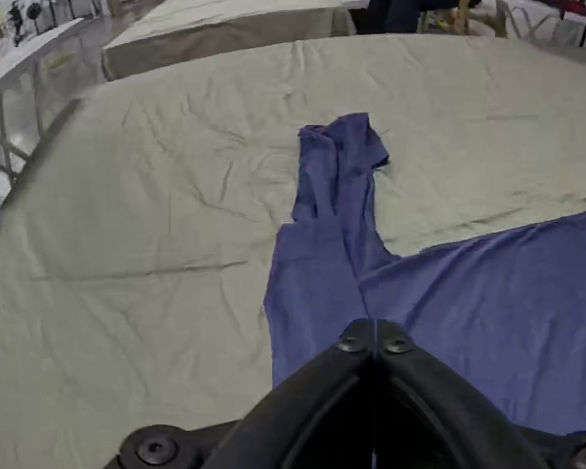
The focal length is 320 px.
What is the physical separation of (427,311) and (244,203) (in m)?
0.28

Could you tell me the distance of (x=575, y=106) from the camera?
507mm

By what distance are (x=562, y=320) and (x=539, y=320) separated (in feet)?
0.12

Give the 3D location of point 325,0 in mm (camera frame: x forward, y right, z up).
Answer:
(1170, 88, 1048)

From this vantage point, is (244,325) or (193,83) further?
(193,83)

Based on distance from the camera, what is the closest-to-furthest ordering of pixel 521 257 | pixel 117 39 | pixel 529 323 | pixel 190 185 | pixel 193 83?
pixel 529 323, pixel 521 257, pixel 190 185, pixel 193 83, pixel 117 39

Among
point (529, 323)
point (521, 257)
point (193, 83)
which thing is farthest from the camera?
point (193, 83)

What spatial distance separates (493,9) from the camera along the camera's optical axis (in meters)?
1.12

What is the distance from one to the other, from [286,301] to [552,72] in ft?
3.14

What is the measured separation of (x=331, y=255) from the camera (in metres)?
0.38

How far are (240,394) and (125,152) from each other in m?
0.49

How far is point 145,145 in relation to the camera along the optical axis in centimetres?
58.0

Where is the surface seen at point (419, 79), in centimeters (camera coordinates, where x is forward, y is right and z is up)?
(62.0, 27.8, 35.4)

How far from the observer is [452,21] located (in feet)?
3.96

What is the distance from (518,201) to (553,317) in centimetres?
19.0

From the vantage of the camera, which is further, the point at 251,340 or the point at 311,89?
the point at 311,89

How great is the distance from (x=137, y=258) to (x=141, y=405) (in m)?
0.20

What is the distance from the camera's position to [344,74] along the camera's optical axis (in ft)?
2.15

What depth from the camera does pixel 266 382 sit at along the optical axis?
0.31 metres

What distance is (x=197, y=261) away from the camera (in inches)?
16.07

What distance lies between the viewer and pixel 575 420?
0.681 ft

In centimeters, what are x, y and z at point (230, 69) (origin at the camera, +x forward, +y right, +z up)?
(73.9, -18.0, 40.9)

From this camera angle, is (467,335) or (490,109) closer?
(467,335)
